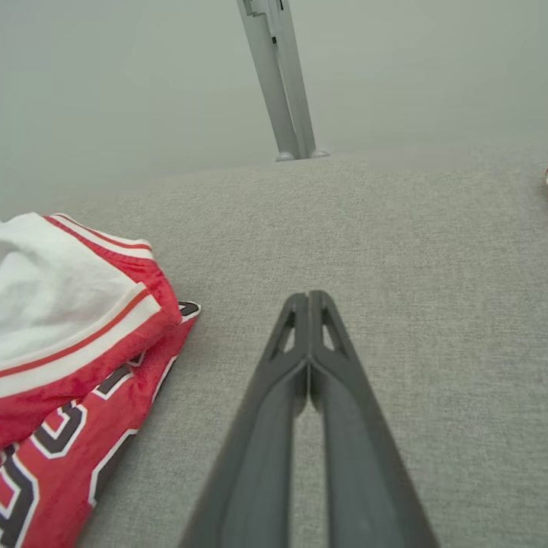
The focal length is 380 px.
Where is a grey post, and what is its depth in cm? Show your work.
Position in the image: (280, 77)
Opposite edges: (259, 83), (301, 73)
Apparent span = sqrt((301 - 259)^2 + (83 - 73)^2) = 43 px
Physical span ≈ 7.6 cm
Distance from the camera = focal length * physical span / apparent span = 380 * 7.6 / 43 = 67.2 cm
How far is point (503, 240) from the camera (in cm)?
24.4
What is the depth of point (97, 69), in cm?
67.5
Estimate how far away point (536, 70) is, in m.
0.536
